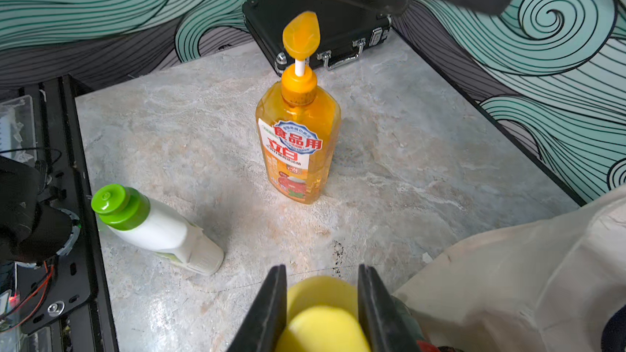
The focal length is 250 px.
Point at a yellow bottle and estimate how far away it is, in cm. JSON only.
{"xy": [297, 116], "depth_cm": 24.2}
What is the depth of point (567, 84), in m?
0.435
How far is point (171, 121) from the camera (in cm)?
45.4
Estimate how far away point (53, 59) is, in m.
0.455
